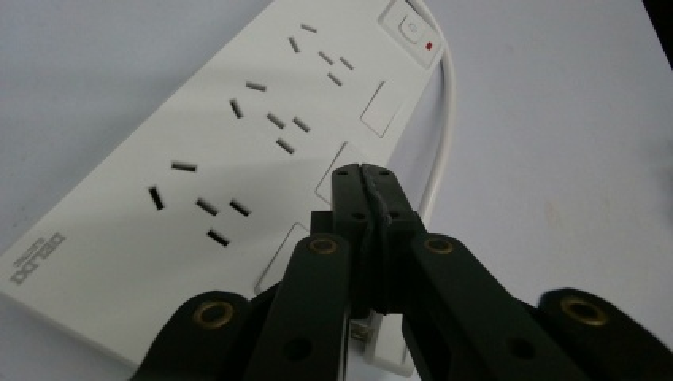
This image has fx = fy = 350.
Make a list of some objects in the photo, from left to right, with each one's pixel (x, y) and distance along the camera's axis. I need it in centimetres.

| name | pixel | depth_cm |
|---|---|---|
| white power strip | [218, 188] | 12.1 |
| white cable | [438, 169] | 17.9 |

